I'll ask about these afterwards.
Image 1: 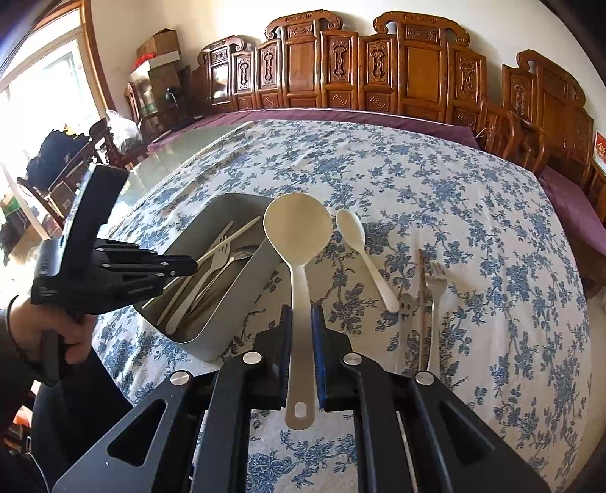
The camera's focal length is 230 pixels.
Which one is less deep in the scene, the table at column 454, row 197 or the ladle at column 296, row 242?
the ladle

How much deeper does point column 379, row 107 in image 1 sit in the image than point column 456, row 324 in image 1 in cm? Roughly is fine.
83 cm

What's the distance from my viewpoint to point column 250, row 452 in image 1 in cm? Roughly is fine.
15 cm

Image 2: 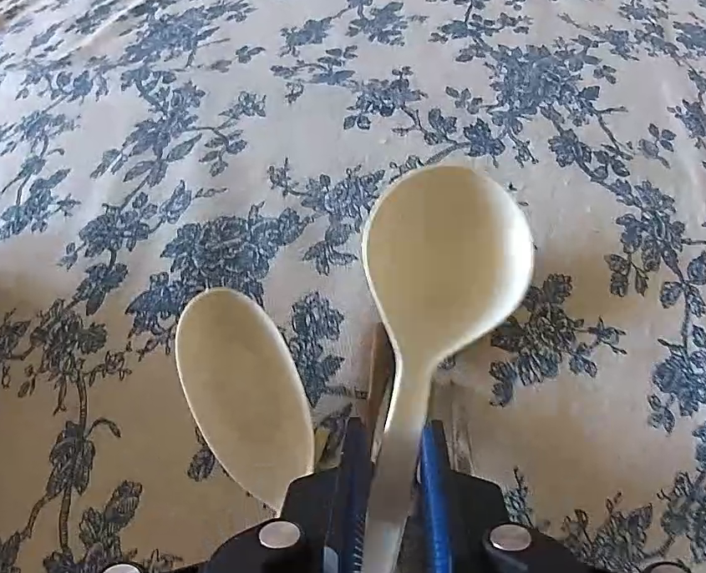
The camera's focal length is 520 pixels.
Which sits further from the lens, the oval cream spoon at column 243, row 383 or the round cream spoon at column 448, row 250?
the round cream spoon

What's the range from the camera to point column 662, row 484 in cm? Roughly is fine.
13 cm

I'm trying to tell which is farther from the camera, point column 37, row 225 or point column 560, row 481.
point column 37, row 225

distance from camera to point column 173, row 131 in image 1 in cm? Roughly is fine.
139 cm

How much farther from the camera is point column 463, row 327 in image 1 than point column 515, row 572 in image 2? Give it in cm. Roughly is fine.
14 cm

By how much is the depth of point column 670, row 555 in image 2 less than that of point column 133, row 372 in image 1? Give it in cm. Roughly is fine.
9 cm

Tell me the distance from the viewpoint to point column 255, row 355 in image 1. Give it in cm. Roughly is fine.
8 cm

